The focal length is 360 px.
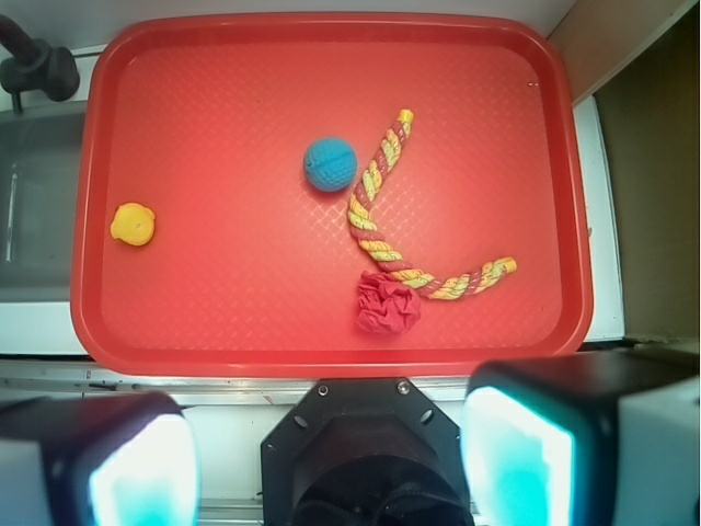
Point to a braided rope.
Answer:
(363,217)

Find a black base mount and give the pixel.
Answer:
[368, 439]

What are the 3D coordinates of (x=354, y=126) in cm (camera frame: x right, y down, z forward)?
(1.8, -11.7, 29.6)

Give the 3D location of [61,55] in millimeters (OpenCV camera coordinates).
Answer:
(-225, -177, 272)

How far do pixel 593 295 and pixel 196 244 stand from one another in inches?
12.49

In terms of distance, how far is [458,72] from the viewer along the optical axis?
0.303 metres

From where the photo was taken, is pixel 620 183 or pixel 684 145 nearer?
pixel 684 145

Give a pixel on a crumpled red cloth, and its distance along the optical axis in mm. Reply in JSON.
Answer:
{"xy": [386, 302], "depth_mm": 249}

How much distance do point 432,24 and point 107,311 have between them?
35.4 centimetres

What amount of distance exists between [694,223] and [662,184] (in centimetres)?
4.1

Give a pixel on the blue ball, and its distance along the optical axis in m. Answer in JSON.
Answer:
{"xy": [330, 164], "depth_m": 0.257}

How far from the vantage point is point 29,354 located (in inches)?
10.76

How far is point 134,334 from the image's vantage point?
10.77 inches

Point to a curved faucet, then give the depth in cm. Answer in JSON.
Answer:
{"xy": [32, 61], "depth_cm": 25.8}

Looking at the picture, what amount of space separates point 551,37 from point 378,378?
0.337 metres

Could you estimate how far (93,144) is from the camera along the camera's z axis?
27.1cm

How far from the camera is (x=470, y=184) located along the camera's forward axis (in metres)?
0.296

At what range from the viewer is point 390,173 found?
294 millimetres

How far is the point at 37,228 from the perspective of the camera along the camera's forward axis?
0.915ft

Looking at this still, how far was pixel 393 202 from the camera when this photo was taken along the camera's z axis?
291 millimetres

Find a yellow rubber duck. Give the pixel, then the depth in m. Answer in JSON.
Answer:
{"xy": [133, 225], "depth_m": 0.268}

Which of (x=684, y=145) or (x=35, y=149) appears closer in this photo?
(x=684, y=145)
